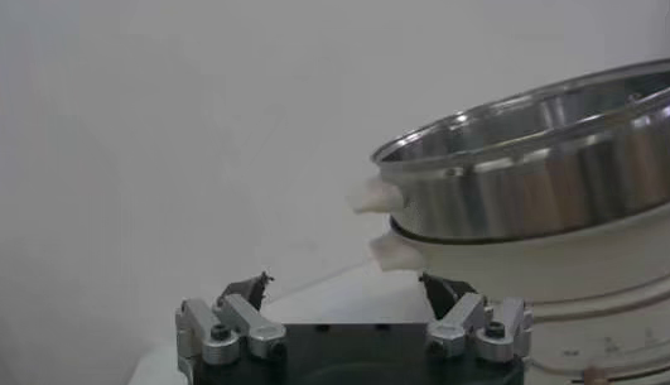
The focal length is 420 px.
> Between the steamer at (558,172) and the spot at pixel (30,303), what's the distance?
About 72.3 cm
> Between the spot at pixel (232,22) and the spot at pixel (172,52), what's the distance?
About 10.4 cm
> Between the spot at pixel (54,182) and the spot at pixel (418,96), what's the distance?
About 60.0 cm
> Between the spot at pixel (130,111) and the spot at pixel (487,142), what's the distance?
About 50.5 cm
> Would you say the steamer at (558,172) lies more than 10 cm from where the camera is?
Yes
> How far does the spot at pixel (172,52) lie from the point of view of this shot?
About 61.8 cm
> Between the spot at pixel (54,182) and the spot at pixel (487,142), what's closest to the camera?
The spot at pixel (487,142)
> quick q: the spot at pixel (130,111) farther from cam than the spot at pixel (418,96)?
No
